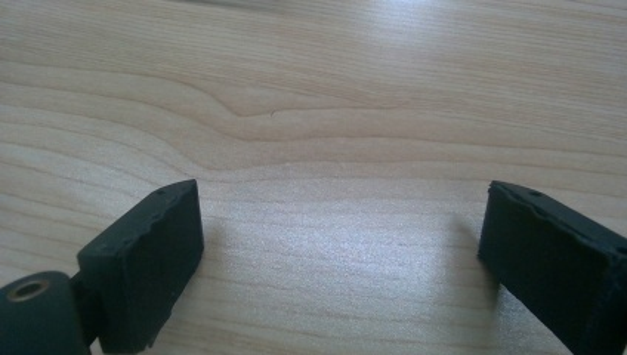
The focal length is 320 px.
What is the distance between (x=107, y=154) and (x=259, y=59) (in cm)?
7.1

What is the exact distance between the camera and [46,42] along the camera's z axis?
14.4 cm

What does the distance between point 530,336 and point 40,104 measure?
0.628ft

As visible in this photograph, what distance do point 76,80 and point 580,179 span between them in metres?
0.20

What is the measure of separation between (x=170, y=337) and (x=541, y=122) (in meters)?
0.15

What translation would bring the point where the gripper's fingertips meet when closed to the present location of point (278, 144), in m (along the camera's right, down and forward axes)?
(-0.022, -0.019, 0.008)

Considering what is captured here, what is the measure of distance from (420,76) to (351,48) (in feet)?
0.11

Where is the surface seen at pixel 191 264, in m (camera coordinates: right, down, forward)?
(-0.033, 0.024, 0.087)

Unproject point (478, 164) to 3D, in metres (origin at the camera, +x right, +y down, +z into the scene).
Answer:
(0.060, -0.004, 0.117)

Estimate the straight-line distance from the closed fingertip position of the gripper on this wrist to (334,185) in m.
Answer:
0.004

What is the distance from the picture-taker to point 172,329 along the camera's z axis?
93mm

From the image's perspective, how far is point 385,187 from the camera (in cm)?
11.3

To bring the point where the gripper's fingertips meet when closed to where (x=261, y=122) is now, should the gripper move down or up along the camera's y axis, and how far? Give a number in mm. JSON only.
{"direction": "up", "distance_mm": 28}

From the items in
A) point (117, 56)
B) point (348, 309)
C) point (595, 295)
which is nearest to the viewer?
point (595, 295)

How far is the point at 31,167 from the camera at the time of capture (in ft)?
0.38

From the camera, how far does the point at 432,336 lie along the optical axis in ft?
0.30

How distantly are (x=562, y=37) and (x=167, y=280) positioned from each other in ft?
0.60

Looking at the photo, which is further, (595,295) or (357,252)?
(357,252)

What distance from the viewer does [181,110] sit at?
0.417 ft

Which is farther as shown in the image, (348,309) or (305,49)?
(305,49)

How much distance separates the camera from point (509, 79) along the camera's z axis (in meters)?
0.13

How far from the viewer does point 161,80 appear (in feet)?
0.44

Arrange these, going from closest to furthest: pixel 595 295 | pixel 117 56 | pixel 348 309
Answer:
1. pixel 595 295
2. pixel 348 309
3. pixel 117 56

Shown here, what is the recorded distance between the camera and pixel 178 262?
0.08m

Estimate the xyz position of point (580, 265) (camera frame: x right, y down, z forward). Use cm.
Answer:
(5.0, 1.7, 6.0)

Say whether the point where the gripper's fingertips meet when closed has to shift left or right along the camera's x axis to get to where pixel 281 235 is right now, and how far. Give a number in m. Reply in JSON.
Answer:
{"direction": "left", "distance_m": 0.019}

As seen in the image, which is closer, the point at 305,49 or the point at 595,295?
the point at 595,295
